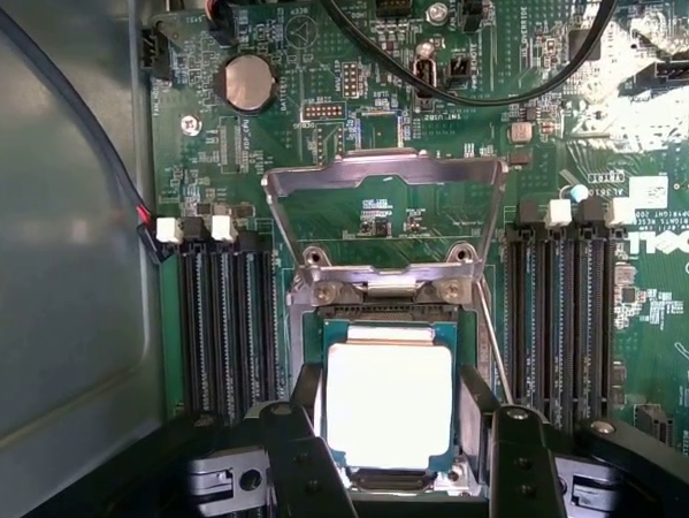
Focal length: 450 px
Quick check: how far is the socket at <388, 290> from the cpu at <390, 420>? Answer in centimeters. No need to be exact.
5 centimeters.
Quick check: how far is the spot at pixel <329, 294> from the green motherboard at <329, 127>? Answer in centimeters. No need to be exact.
6 centimeters.
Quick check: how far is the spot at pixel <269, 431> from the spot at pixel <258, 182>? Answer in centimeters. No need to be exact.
10 centimeters.
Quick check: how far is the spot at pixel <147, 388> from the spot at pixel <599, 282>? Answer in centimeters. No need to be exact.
18 centimeters.
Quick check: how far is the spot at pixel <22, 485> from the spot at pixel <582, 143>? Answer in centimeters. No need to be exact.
20 centimeters.
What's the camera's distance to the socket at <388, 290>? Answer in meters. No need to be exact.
0.17 meters.
